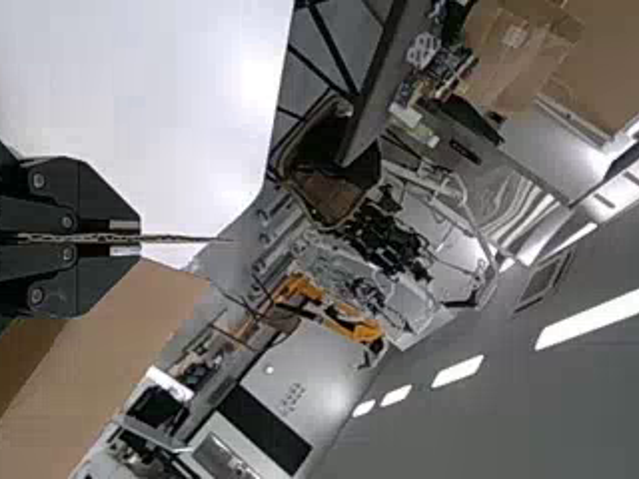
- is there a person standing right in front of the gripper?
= no, nobody is standing in front of the gripper.
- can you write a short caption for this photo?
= a tilted view of a cluttered workshop with a black gripper at the left edge and an orange robot arm in the background.
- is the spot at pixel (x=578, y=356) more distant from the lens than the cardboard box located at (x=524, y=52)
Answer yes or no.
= yes
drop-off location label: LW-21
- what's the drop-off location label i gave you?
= it's LW-21
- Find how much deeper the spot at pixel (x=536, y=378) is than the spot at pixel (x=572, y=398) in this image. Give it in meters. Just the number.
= 0.65
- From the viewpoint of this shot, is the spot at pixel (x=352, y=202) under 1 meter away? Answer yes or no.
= no
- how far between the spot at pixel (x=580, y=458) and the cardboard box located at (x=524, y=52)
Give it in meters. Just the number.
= 2.54
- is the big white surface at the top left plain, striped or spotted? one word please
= plain
